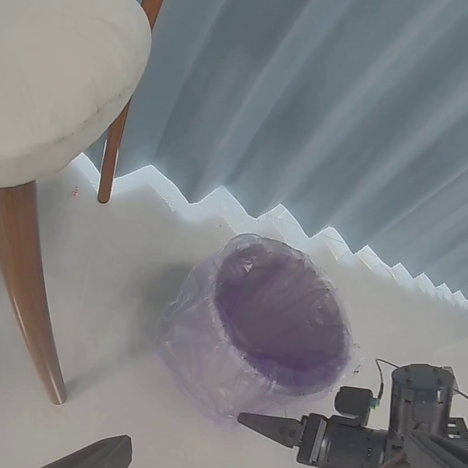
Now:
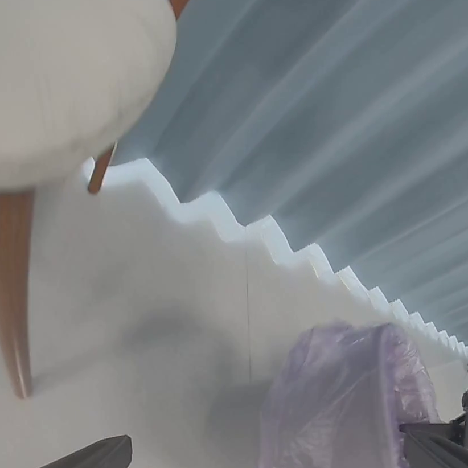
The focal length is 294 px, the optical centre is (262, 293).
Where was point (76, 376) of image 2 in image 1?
[106, 378]
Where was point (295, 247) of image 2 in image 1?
[309, 232]
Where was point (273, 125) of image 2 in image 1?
[269, 112]
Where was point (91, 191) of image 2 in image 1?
[102, 200]
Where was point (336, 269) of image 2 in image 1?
[354, 249]
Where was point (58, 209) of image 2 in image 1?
[72, 223]
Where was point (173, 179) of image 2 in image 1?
[178, 180]
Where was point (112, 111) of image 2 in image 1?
[91, 107]
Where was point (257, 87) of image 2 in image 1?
[246, 76]
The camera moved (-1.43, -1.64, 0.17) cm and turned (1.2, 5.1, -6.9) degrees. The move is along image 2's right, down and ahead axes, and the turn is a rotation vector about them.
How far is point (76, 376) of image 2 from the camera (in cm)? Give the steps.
Same point in image 1: (106, 378)
Lens distortion: too large to triangulate
Depth ≈ 41.0 cm
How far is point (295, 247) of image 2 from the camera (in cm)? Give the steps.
Same point in image 1: (309, 232)
Lens distortion: small
With the camera's turn undone = (309, 232) rotated by (-1.2, -5.1, 6.9) degrees = (289, 243)
Parallax in x = 289 - 295 = -6 px, too small to triangulate
Depth ≈ 89.1 cm
